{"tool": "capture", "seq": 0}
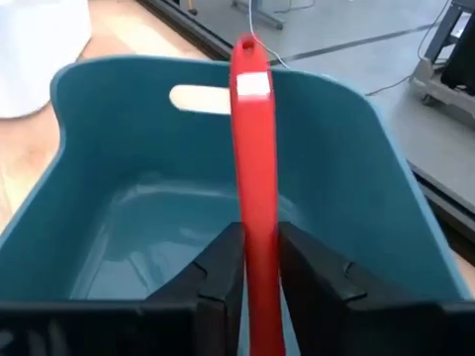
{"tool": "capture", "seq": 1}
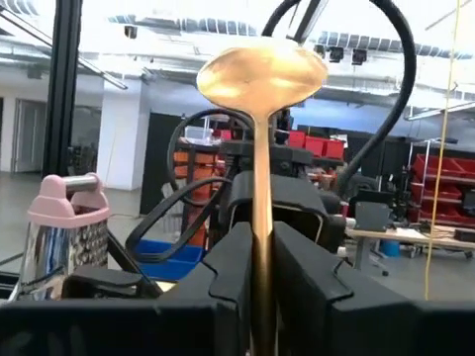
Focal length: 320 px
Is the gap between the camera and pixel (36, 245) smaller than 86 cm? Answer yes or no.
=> yes
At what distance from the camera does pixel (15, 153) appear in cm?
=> 479.9 cm
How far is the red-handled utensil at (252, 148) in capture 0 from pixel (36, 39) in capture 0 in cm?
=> 21.9 cm
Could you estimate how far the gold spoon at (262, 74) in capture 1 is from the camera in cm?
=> 11.9 cm
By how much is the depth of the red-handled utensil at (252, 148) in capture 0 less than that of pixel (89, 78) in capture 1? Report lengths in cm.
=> 479.6 cm
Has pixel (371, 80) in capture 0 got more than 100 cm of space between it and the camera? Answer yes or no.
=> yes
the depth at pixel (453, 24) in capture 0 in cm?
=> 202.1 cm
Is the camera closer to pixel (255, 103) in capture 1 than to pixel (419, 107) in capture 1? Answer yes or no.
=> yes
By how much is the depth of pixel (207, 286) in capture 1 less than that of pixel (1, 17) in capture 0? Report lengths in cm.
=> 12.7 cm
